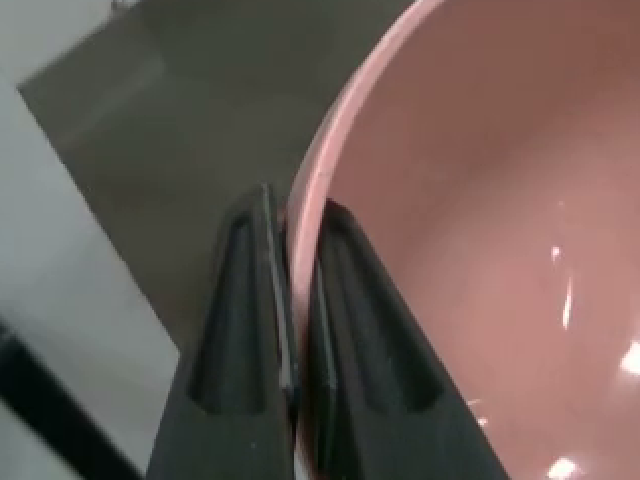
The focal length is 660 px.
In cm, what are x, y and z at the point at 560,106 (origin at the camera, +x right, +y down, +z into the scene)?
(5.0, -2.8, 14.6)

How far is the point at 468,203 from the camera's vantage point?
0.499 ft

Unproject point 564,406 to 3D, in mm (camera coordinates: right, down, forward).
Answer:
(56, 38, 159)

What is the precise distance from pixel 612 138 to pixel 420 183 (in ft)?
0.146

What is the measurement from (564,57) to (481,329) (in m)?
0.060

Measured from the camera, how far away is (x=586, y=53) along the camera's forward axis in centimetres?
13.7

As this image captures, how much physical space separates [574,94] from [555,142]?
0.012 m

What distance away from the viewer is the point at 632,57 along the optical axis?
0.139 meters

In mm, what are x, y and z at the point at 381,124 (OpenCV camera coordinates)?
(11, -22, 126)

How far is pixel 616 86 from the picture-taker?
144 millimetres

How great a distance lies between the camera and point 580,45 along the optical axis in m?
0.135

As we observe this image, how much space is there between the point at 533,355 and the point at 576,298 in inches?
0.65

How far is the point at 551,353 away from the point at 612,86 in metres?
0.060

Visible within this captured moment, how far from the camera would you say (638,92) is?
145mm

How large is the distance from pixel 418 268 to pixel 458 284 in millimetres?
11

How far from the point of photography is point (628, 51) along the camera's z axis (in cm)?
13.8

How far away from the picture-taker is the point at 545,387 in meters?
0.159

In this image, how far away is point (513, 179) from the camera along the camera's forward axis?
0.504 feet
